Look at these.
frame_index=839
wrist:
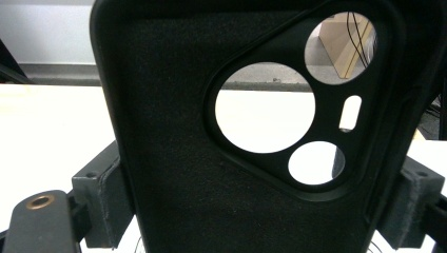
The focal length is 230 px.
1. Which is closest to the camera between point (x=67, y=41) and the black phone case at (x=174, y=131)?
black phone case at (x=174, y=131)
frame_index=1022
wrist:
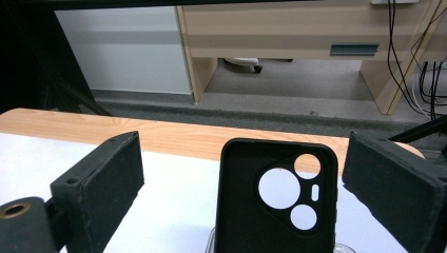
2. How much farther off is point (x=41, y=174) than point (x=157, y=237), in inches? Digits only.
3.3
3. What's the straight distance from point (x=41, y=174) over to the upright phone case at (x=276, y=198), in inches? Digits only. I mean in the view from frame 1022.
12.9
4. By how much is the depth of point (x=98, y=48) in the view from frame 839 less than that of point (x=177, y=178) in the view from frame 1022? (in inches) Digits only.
9.7
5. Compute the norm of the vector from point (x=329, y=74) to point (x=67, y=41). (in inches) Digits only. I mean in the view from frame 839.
61.4
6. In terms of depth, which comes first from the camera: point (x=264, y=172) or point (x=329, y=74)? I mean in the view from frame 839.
point (x=264, y=172)
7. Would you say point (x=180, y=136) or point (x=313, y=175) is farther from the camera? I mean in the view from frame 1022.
point (x=180, y=136)
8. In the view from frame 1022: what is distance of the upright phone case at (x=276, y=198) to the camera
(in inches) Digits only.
10.5
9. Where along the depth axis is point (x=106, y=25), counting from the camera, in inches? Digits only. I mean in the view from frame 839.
2.0
